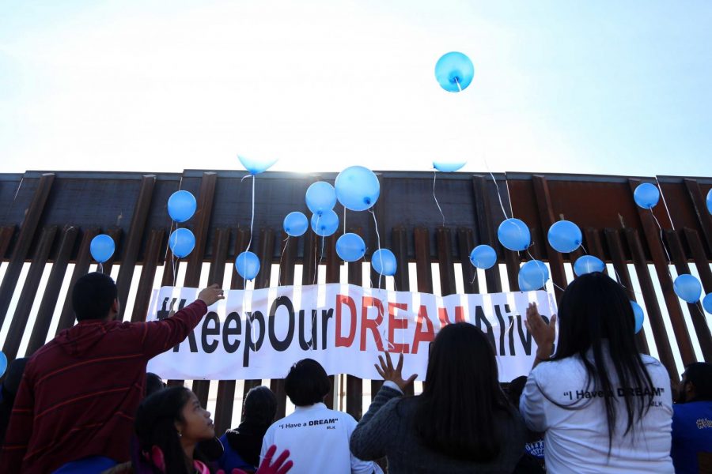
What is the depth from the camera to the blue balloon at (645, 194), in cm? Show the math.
Edge pixels: (646, 182), (646, 209)
True span parallel to the image plane ≈ 29.8 cm
Span in the image = 209 − 182 = 27 px
Focal length ≈ 470 px
Depth = focal length × true span ÷ span in the image = 470 × 29.8 ÷ 27 = 518.7 cm
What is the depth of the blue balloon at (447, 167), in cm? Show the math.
Edge pixels: (432, 165), (465, 165)
True span parallel to the image plane ≈ 33.0 cm
Span in the image = 465 − 432 = 33 px
Depth = focal length × true span ÷ span in the image = 470 × 33.0 ÷ 33 = 470.0 cm
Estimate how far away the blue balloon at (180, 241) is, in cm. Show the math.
Edge pixels: (182, 227), (182, 258)
True span parallel to the image plane ≈ 32.6 cm
Span in the image = 258 − 227 = 31 px
Depth = focal length × true span ÷ span in the image = 470 × 32.6 ÷ 31 = 494.3 cm
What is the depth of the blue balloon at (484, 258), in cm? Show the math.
Edge pixels: (469, 257), (497, 257)
True span parallel to the image plane ≈ 29.5 cm
Span in the image = 497 − 469 = 28 px
Depth = focal length × true span ÷ span in the image = 470 × 29.5 ÷ 28 = 495.2 cm
